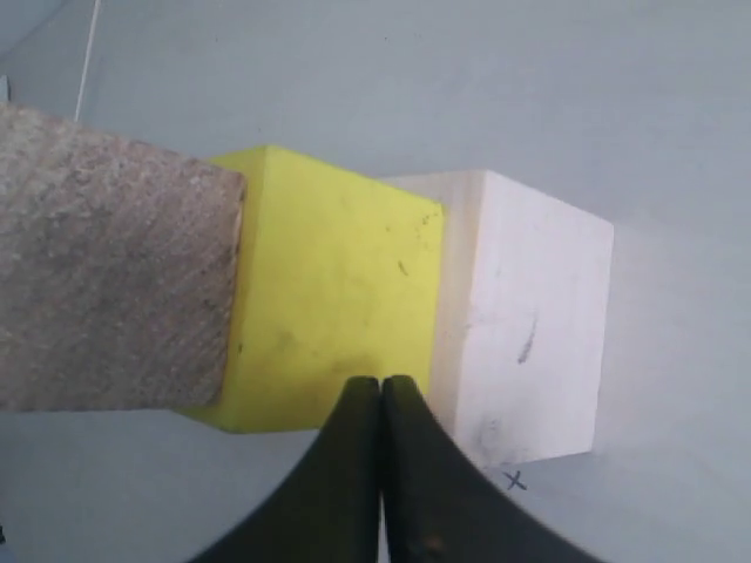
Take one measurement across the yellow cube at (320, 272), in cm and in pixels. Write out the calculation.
True size ~ 5.8 cm
Edge pixels: (306, 427), (331, 166)
Size in the image = sqrt((331 - 306)**2 + (427 - 166)**2) = 262 px
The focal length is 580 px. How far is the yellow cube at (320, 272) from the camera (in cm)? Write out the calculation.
Distance = focal length * true size / size in the image = 580 * 5.8 / 262 = 12.8 cm
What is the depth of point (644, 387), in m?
0.188
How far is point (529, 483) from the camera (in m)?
0.213
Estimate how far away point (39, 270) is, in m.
0.094
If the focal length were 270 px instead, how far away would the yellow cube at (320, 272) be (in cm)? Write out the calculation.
Distance = focal length * true size / size in the image = 270 * 5.8 / 262 = 6.0 cm
